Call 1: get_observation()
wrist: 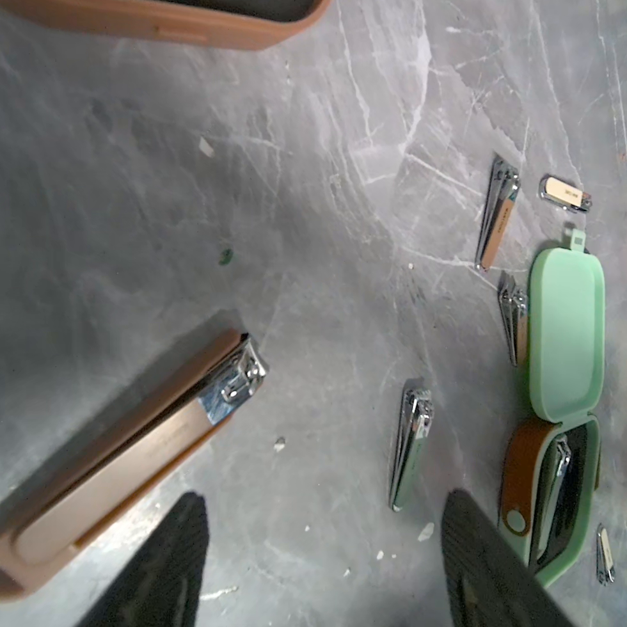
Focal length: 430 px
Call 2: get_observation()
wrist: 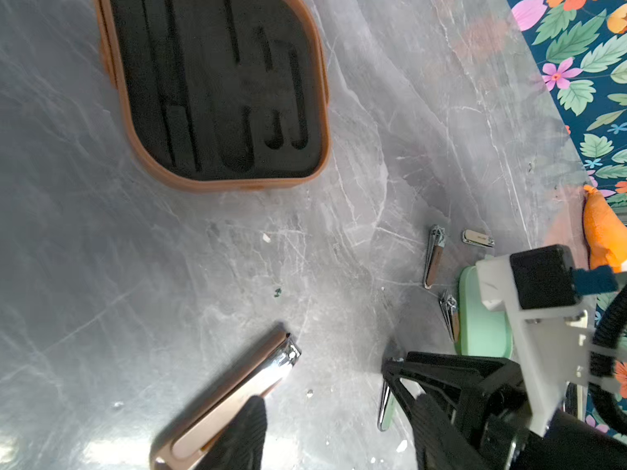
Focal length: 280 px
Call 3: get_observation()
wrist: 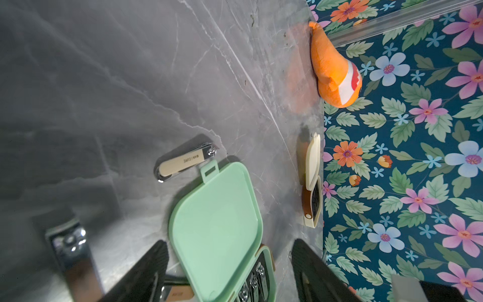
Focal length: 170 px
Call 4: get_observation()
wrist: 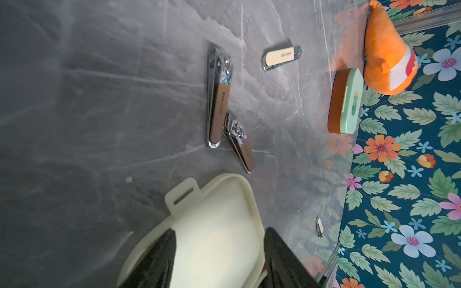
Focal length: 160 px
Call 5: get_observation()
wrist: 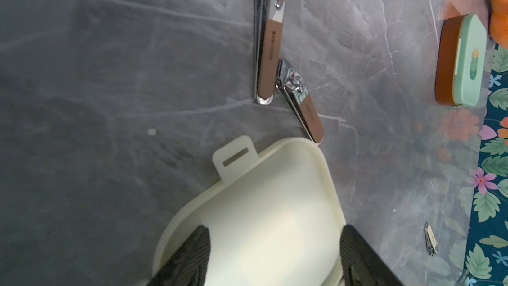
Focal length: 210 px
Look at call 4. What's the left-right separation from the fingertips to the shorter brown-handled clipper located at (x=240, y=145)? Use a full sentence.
The side-to-side move that centers the gripper on the shorter brown-handled clipper located at (x=240, y=145) is 1.3 centimetres right.
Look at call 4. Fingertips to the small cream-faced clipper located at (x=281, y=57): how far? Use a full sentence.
Measured from the fingertips, the small cream-faced clipper located at (x=281, y=57) is 15.0 centimetres away.
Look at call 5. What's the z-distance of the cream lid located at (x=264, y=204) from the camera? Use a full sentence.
The cream lid located at (x=264, y=204) lies at roughly 12.2 centimetres from the camera.
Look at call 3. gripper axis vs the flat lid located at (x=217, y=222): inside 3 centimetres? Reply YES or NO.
NO
